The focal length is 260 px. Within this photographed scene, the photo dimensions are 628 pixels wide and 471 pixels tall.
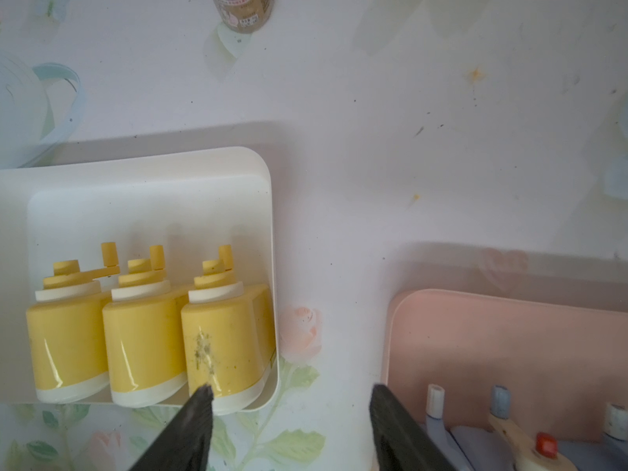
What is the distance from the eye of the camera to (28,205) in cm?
24.5

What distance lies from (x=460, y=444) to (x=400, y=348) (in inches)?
2.77

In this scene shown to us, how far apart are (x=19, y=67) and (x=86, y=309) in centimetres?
26.6

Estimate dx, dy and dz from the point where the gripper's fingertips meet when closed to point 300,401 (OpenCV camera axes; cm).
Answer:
(-0.5, 8.4, 13.8)

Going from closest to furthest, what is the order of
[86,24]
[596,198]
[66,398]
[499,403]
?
1. [66,398]
2. [499,403]
3. [596,198]
4. [86,24]

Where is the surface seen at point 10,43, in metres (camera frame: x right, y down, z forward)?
(-0.309, -0.182, 0.248)

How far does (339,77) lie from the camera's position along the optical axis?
0.768 feet

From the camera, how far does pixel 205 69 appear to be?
0.239 metres

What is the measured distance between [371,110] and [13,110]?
35.6 cm

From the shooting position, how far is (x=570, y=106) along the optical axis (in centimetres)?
22.6

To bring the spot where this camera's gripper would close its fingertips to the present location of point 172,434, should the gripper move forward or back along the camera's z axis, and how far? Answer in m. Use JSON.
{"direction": "back", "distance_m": 0.028}

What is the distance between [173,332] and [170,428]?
111 mm

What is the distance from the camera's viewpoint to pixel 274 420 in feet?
0.759

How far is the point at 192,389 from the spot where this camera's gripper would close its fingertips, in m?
0.095

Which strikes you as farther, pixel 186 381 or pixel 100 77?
pixel 100 77

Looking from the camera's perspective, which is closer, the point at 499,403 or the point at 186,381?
the point at 186,381

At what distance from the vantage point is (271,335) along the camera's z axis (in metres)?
0.209

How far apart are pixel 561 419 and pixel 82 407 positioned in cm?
42.7

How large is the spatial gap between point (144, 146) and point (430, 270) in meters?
0.279

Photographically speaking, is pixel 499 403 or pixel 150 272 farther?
pixel 499 403

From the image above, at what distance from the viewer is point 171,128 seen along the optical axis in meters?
0.240

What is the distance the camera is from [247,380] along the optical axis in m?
0.154

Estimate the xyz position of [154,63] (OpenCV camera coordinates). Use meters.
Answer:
(-0.150, -0.151, 0.241)

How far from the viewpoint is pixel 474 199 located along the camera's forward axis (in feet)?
0.748

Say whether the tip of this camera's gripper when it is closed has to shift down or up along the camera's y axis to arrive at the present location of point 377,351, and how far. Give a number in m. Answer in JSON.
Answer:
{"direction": "down", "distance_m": 0.039}

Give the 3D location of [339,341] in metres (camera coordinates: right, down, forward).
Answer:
(0.022, 0.086, 0.230)

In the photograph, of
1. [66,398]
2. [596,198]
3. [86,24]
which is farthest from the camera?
[86,24]
